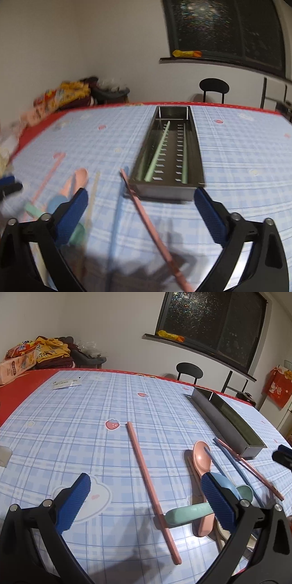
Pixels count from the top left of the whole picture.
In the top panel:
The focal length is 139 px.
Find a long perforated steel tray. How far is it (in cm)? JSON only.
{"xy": [197, 171], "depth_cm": 17.4}
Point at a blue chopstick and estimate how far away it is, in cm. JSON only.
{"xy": [116, 220], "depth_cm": 16.8}
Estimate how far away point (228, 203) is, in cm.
15.9
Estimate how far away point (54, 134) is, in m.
0.439
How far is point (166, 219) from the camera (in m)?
0.161
